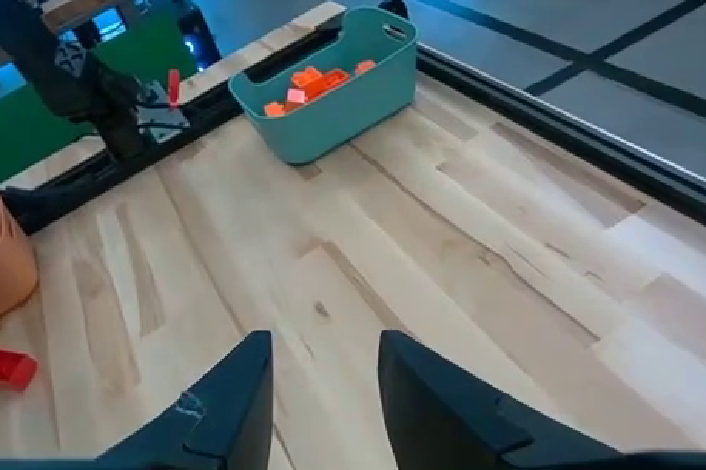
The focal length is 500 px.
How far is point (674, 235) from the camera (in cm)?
38.0
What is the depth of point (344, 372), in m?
0.397
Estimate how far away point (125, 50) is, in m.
1.541
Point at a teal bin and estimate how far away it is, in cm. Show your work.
Position in the image: (302, 134)
Edge pixels: (256, 128), (417, 35)
Size in the image = sqrt((417 - 256)**2 + (128 - 35)**2) = 186 px
Actual size ~ 20.8 cm
Depth = focal length * actual size / size in the image = 500 * 20.8 / 186 = 55.9 cm
